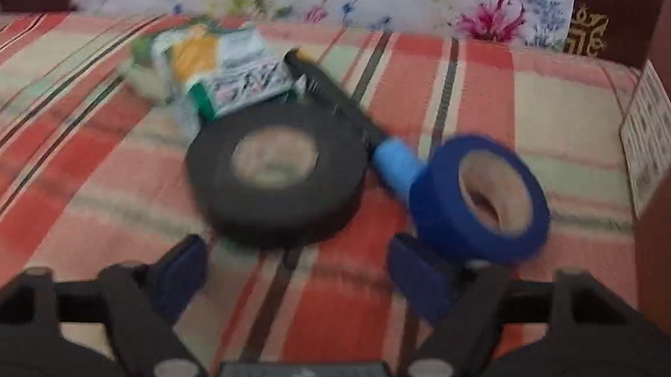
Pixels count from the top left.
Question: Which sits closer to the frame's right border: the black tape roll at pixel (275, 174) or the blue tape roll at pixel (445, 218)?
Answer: the blue tape roll

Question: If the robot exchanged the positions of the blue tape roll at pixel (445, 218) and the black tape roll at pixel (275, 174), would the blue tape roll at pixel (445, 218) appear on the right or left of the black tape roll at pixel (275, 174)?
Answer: left

